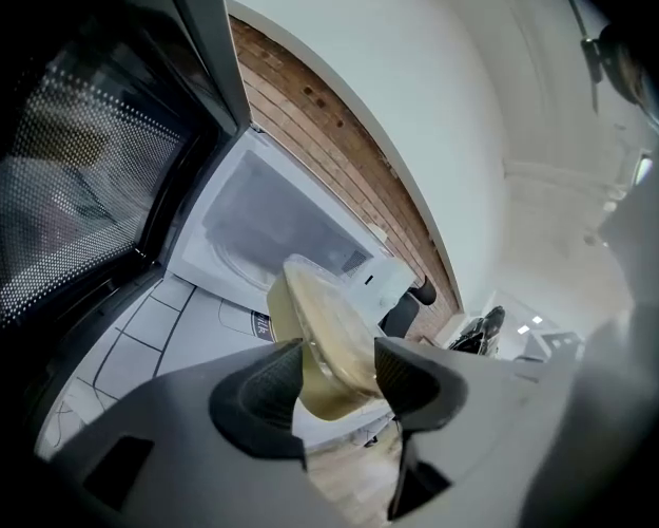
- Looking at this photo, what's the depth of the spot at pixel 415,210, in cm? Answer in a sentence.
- The distance from the camera to the spot at pixel 415,210 is 91.7 centimeters.
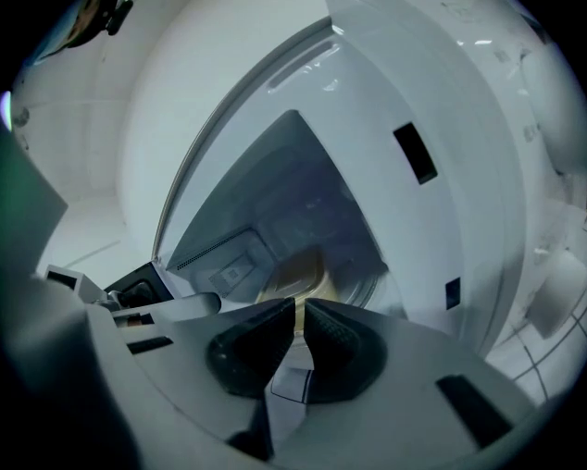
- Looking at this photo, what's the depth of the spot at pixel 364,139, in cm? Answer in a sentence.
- The distance from the camera to the spot at pixel 364,139 is 4.5 centimeters.
